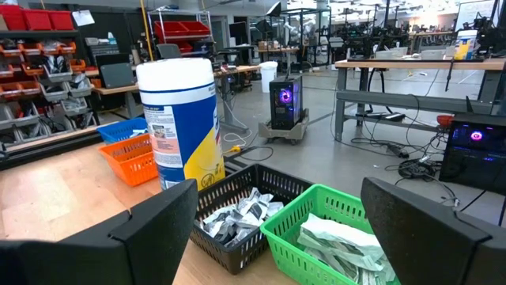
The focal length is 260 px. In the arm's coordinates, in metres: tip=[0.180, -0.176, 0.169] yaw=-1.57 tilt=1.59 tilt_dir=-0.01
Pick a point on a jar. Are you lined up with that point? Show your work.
Jar: pixel (181, 119)
Going straight down, the gripper lands: below the picture
Gap right in the picture ≈ -0.111 m
Gap up in the picture ≈ 0.244 m
Picture right, in the arm's axes = (cos(yaw), sin(yaw)) = (cos(-1.57), sin(-1.57)) = (0.001, -1.000)
Picture up, in the arm's axes = (-sin(yaw), cos(yaw)) = (1.000, 0.001)
Move = gap right × picture right + gap up × picture up = -0.111 × (0.001, -1.000) + 0.244 × (1.000, 0.001) = (0.244, 0.111) m
Target = tip + move = (0.180, -0.176) + (0.244, 0.111) = (0.424, -0.065) m
Length of the move = √(0.244² + 0.111²) = 0.268 m
Lined up (within 0.02 m)? 0.268 ≥ 0.02, so no
